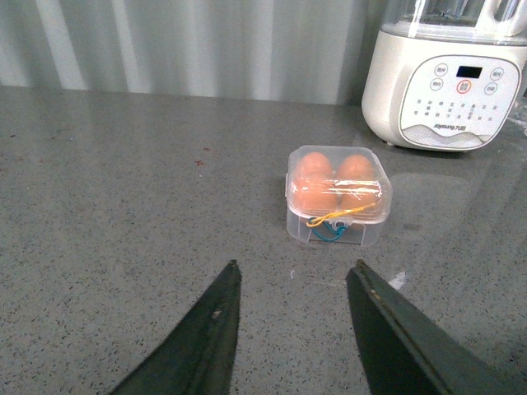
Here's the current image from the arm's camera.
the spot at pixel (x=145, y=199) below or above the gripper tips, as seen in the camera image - Above
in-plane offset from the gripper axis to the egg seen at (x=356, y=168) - Right by 9 centimetres, down by 7 centimetres
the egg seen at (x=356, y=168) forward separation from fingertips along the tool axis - 23 centimetres
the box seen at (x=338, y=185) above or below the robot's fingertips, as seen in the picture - Above
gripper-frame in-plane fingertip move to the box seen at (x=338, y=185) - Right by 6 centimetres, down by 7 centimetres
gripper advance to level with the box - 19 centimetres
